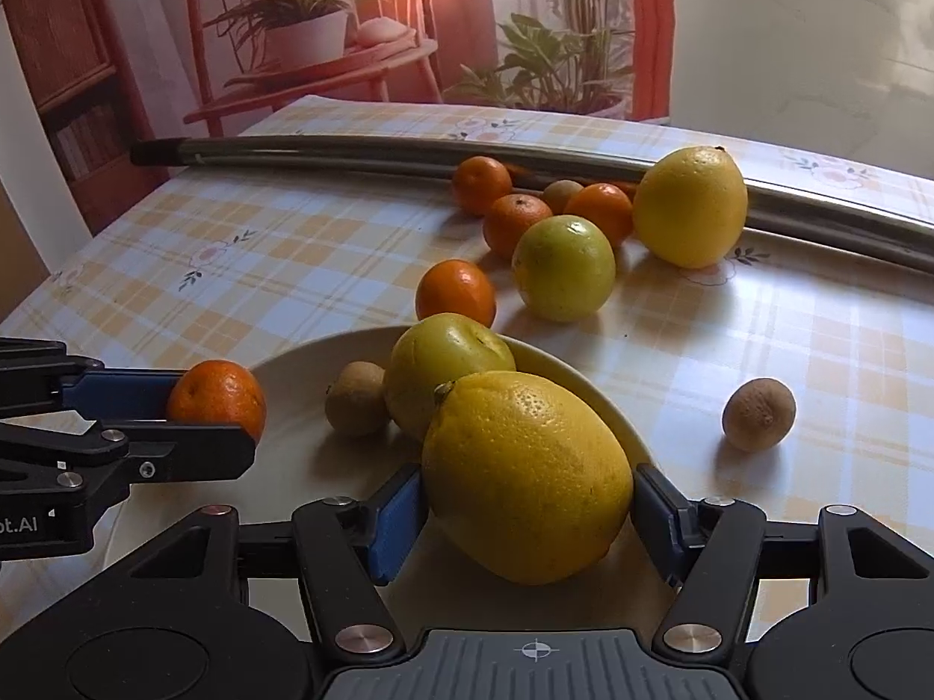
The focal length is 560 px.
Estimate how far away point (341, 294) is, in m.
0.306
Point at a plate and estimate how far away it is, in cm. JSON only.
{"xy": [441, 589], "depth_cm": 16.8}
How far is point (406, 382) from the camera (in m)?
0.167
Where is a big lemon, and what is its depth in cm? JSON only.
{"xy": [527, 481], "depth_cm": 11.9}
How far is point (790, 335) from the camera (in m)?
0.254
